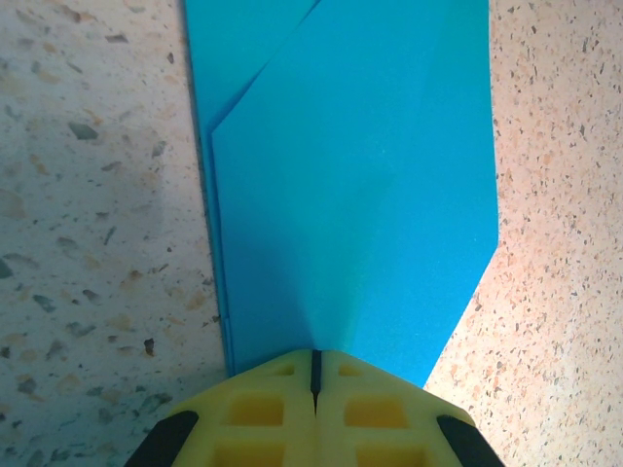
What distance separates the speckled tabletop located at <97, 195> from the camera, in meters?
That's 0.068 meters.
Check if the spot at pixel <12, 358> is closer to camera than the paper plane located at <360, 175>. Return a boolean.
true
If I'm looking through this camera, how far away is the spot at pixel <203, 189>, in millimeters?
Around 78 millimeters.
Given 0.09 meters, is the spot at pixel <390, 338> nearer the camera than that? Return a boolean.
false
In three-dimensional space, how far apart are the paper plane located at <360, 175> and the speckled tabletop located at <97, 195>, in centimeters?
Looks like 6.4 centimeters.
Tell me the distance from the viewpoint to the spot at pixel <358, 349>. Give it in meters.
Estimated at 0.108 meters.
